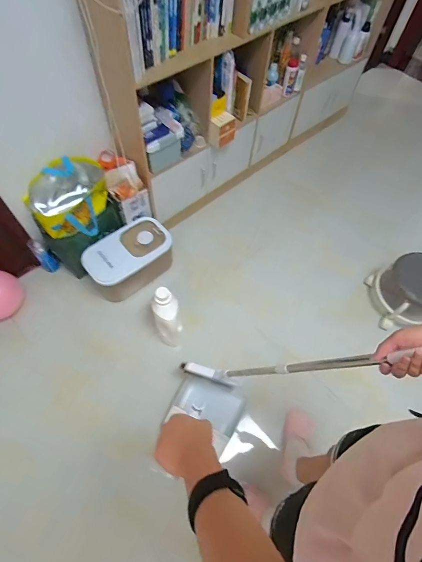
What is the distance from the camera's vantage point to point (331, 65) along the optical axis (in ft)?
5.677

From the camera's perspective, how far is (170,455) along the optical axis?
470 mm

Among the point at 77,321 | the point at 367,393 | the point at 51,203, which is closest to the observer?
the point at 367,393

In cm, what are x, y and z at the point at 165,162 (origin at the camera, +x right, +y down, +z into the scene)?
(-18.0, -47.1, 128.6)

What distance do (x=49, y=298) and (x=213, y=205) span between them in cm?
96.4

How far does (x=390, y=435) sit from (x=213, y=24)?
131.6 cm

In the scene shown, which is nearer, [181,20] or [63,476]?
[181,20]

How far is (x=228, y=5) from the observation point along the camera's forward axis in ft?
3.590

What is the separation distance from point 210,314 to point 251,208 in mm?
706

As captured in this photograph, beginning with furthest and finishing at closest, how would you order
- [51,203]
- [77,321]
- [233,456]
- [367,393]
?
1. [233,456]
2. [77,321]
3. [51,203]
4. [367,393]

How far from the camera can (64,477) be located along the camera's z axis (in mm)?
1399

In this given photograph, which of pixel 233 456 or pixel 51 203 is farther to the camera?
pixel 233 456

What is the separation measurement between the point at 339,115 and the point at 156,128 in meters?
1.539

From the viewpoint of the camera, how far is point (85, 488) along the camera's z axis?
55.36 inches

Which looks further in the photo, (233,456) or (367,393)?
(233,456)

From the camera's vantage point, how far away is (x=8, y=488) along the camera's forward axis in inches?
49.58

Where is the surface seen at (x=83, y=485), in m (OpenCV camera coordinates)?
(-0.554, 0.892, 1.412)

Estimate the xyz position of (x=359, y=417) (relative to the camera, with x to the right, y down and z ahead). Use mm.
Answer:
(536, 494, 1172)

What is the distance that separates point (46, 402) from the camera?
1524 mm

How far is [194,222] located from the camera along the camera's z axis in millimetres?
1694

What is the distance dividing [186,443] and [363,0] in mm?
2102

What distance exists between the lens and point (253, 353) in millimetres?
1623

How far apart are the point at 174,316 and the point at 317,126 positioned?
5.222 feet
